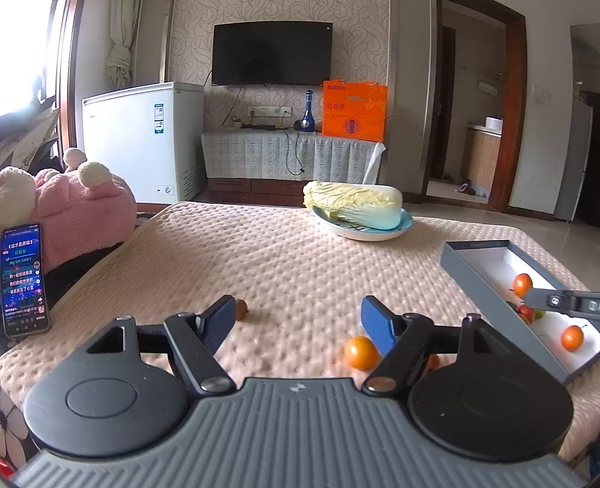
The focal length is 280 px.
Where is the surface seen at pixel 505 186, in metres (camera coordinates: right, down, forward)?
(2.036, -0.486, 2.174)

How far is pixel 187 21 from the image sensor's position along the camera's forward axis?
1.732 m

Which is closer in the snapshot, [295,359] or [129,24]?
[295,359]

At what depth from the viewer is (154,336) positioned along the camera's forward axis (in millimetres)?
87

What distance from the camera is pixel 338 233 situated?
1.636 ft

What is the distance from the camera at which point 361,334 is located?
29.4cm

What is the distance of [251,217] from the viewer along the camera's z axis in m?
0.572

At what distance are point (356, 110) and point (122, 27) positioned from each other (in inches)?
84.79

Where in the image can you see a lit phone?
(24, 280)

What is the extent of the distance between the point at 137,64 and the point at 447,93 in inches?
138.81

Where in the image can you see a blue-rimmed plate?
(360, 234)

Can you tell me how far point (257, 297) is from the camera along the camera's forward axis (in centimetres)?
34.7

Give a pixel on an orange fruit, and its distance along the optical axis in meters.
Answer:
[362,352], 0.241 meters

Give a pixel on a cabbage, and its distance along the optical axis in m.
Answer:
(353, 204), 0.519 m

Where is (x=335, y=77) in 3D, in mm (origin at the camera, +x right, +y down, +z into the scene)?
(285, -1240, 1935)

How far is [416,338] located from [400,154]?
2293 mm

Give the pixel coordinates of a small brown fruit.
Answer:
(242,309)

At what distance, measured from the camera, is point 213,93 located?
6.648 ft

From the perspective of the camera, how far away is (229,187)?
1946 mm

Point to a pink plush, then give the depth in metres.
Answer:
[83,199], 0.344 metres

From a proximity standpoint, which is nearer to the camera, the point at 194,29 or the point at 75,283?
the point at 75,283

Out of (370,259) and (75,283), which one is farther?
(370,259)

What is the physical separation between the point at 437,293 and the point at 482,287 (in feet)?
0.227
